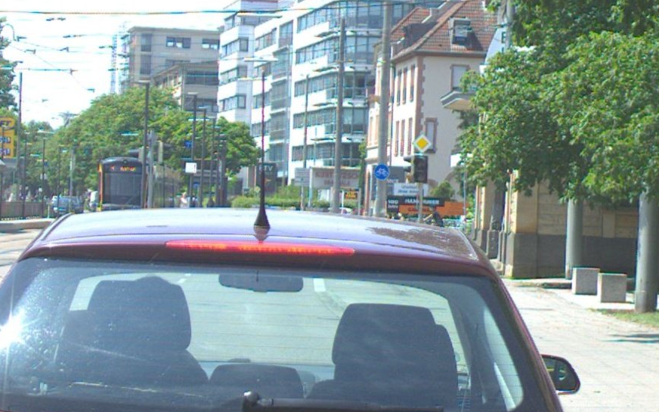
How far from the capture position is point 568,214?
5944 cm

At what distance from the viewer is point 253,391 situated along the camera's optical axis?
18.9ft

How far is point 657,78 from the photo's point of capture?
41.1 meters

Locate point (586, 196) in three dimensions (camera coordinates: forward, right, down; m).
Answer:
(51.26, 5.09, -0.19)

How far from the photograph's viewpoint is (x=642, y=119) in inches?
1593

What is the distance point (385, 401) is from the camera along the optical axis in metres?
5.84

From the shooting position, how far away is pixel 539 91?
5177 centimetres

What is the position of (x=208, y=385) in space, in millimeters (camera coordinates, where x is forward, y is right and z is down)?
(6490, -302, 448)

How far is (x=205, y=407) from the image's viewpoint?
22.2 ft

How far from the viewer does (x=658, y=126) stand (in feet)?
129

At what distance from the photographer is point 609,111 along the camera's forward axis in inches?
1672
